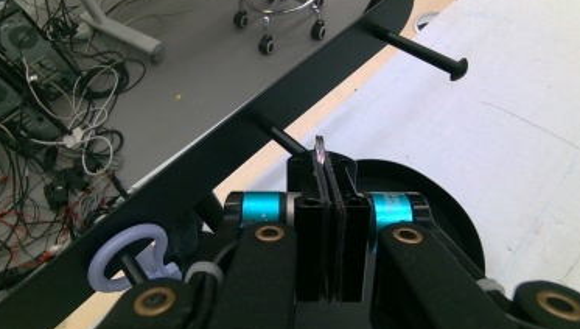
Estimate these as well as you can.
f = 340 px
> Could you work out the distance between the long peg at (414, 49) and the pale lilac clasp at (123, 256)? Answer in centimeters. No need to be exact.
about 13 cm
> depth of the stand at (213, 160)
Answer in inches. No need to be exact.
about 5 in
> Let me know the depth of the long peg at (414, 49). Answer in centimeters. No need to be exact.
about 14 cm
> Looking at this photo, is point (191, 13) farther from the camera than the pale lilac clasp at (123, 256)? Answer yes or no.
yes
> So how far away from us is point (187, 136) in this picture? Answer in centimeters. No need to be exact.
about 122 cm
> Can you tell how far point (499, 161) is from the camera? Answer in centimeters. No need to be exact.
about 31 cm
